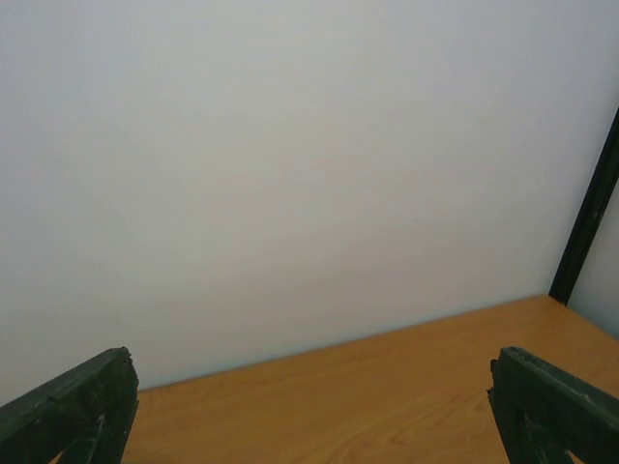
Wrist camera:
(1) Where along the depth axis is the point at <252, 441>, counting from the camera?
A. 127 mm
B. 253 mm
C. 507 mm
D. 63 mm
Solution: C.
(2) What's the depth to the point at <426, 357>?
A. 2119 mm
B. 1173 mm
C. 649 mm
Solution: C.
(3) From where this photo was taken, how far away is the point at <525, 380>?
A. 79 mm
B. 155 mm
Solution: A.
(4) Say the depth of the point at <480, 222>.
A. 673 mm
B. 449 mm
Solution: A.
